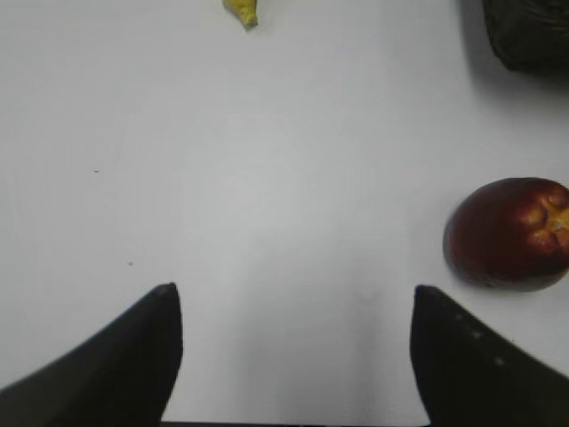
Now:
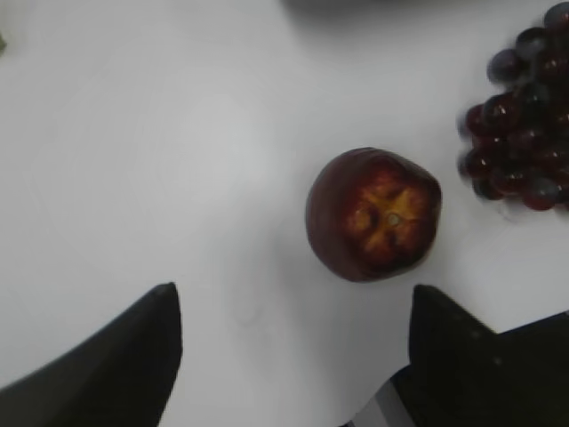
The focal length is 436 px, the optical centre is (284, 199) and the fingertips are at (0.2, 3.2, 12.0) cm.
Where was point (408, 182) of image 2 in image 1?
out of view
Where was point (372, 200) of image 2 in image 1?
[545, 204]
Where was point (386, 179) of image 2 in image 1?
[557, 192]
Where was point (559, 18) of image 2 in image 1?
out of view
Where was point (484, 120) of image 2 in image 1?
out of view
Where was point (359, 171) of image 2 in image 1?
[532, 183]
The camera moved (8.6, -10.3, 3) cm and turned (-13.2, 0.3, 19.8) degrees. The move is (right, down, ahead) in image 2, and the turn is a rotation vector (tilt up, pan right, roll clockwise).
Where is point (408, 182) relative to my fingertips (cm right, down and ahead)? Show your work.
In image 1: out of view, so can't triangulate
Estimated depth ≈ 20.6 cm
Right of the camera = (x − centre x) × depth ÷ focal length = (408 − 284) × 20.6 ÷ 436 = 5.9 cm
Down from the camera = (y − centre y) × depth ÷ focal length = (182 − 199) × 20.6 ÷ 436 = -0.8 cm
Offset = (right, down, depth) − fingertips = (5.9, -0.8, 20.6) − (0.2, 3.2, 12.0) = (5.7, -4.0, 8.6) cm
Would the fingertips close on that exact spot? no
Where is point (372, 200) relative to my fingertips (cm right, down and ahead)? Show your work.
In image 1: (545, 204)
Lens distortion: small
Corrected for the turn = (545, 204) rotated by (13.2, -0.3, -19.8) degrees = (522, 10)
Disparity in y = 10 − 200 = -190 px
Pixels from centre = 10 − 199 = -189 px
Depth = (focal length × move down − pixels from centre × move ahead) ÷ disparity = (436 × (-10.3) − (-189) × 3) ÷ (-190) = (-4490.8 − (-567)) ÷ (-190) = -3923.8 ÷ (-190) = 20.7 cm
Right of the camera = (x − centre x) × depth ÷ focal length = (372 − 284) × 20.7 ÷ 436 = 4.2 cm
Down from the camera = (y − centre y) × depth ÷ focal length = (200 − 199) × 20.7 ÷ 436 = 0.0 cm
Offset = (right, down, depth) − fingertips = (4.2, 0.0, 20.7) − (0.2, 3.2, 12.0) = (4.0, -3.2, 8.7) cm
Would the fingertips close on that exact spot? no
